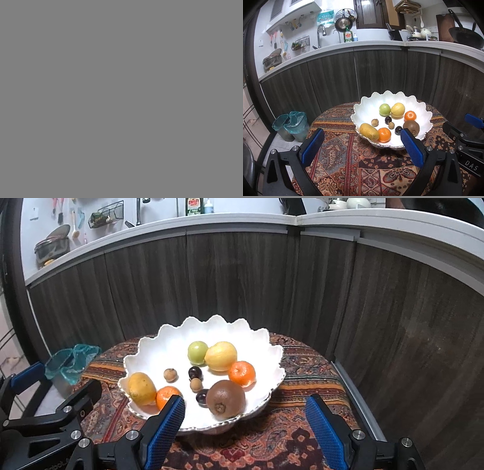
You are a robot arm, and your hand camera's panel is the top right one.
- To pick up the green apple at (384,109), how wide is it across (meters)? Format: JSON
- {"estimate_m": 0.047}
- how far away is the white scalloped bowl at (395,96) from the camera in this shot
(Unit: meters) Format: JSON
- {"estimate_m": 0.407}
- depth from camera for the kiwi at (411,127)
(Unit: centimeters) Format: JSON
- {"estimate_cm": 24.1}
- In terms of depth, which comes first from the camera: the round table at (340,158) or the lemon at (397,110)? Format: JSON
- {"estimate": "round table"}
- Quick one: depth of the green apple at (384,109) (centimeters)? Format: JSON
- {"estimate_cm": 35.2}
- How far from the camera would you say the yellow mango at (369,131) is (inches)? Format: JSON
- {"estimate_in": 9.2}
